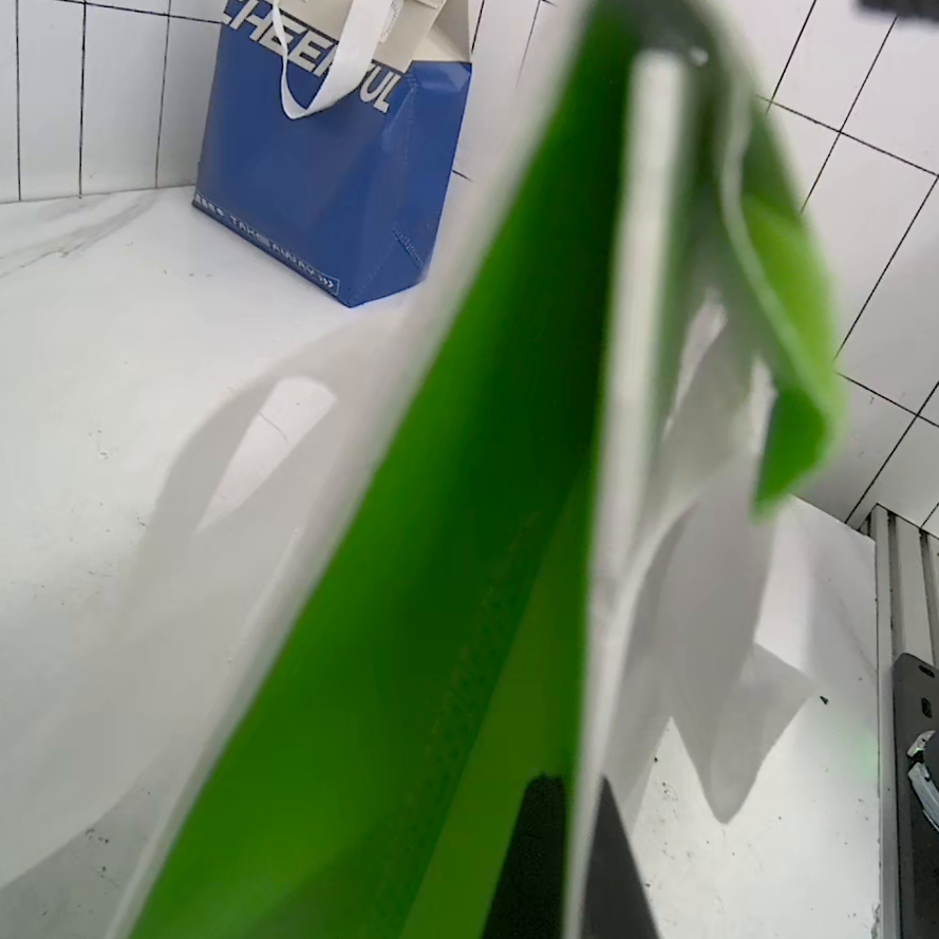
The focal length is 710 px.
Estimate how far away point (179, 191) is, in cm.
65.2
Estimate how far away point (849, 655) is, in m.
0.456
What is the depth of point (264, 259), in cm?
60.2
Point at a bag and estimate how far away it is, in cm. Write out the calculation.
Pixel: (343, 72)
Opposite edges: (215, 68), (461, 123)
Span in pixels = √((461 - 215)² + (123 - 68)²) = 252 px
True span ≈ 20.8 cm
Distance = focal length × true span / span in pixels = 710 × 20.8 / 252 = 58.6 cm
